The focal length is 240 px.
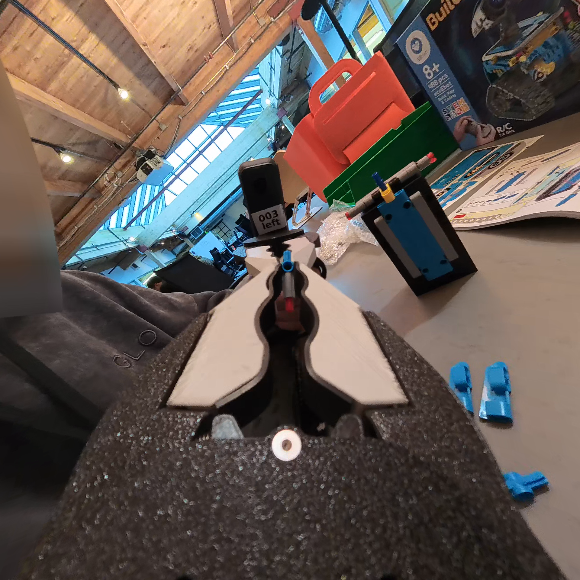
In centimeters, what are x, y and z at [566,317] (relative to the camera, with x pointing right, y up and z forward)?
(16.9, -1.6, 14.8)

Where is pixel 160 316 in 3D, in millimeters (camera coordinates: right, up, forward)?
(-202, -42, 380)

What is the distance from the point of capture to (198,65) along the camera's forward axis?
4.26 metres

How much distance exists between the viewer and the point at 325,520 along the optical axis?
0.04m

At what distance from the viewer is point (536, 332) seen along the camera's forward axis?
0.15 meters

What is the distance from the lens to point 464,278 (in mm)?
228

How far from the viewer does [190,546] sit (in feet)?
0.13

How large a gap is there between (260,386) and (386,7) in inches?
269.24

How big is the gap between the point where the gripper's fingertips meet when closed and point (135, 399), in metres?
0.11

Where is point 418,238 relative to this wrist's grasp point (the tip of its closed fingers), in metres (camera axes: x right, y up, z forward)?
(0.113, 0.030, 0.060)

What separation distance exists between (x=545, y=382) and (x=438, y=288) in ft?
0.40

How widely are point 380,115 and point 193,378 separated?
32.42 inches

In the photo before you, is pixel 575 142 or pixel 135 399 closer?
pixel 135 399

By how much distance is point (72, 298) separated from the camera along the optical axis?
1.005 feet

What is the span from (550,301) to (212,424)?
0.22 m

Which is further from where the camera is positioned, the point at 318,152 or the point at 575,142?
the point at 318,152

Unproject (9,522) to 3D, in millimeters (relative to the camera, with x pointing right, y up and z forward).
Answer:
(-182, -150, 157)

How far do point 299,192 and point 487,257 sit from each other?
1.16 m

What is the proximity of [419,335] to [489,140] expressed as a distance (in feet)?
1.38

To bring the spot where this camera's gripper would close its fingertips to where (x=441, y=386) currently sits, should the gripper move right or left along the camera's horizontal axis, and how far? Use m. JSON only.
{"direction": "right", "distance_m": 0.043}

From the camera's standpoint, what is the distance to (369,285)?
1.096 feet

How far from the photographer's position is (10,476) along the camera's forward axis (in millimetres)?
175

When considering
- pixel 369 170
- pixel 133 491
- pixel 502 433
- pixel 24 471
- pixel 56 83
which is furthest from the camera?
pixel 56 83

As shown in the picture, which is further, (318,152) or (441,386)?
(318,152)

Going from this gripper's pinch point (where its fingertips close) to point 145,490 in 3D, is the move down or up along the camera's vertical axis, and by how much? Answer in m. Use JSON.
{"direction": "down", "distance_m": 0.052}

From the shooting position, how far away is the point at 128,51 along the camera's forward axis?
3.13m

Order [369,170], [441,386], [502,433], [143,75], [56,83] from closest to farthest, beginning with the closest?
[441,386] → [502,433] → [369,170] → [56,83] → [143,75]
